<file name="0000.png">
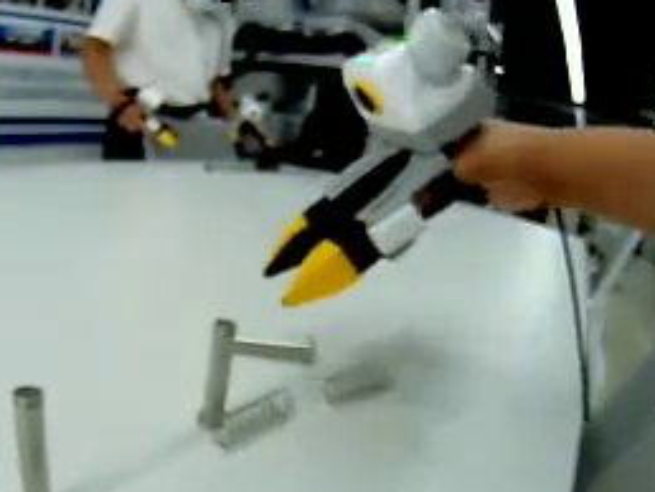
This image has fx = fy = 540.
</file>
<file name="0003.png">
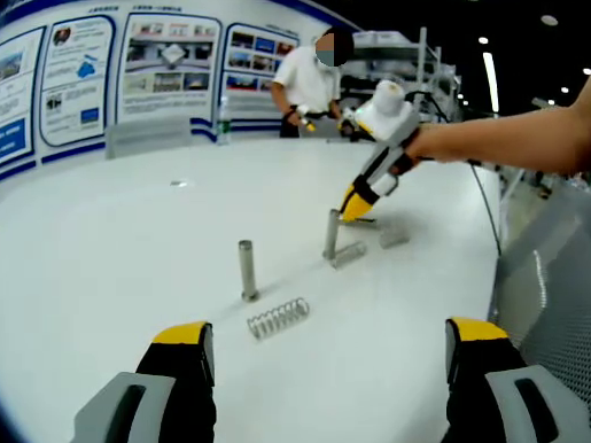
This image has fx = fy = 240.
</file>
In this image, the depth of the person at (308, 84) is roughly 56.1 inches.
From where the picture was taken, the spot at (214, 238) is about 12.2 inches away.
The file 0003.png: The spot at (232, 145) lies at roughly 41.6 inches from the camera.
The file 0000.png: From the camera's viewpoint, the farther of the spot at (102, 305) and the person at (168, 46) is the person at (168, 46).
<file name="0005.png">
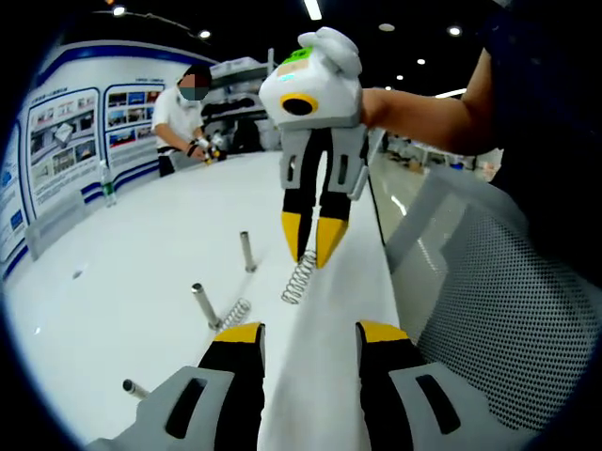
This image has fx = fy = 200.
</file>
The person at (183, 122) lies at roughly 45.2 inches from the camera.
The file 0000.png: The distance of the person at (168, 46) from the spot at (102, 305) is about 51.5 inches.
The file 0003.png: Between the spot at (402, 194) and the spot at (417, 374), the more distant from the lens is the spot at (402, 194).
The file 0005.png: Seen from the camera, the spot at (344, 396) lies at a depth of 4.7 inches.
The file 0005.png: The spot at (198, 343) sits 6.2 inches from the camera.
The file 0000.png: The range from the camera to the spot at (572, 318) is 25.3 inches.
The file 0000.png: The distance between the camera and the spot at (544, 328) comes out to 22.5 inches.
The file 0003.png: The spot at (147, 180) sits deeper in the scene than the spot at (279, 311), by 13.0 inches.
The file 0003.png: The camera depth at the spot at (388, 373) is 5.6 inches.
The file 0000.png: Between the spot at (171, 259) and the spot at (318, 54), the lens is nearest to the spot at (171, 259).
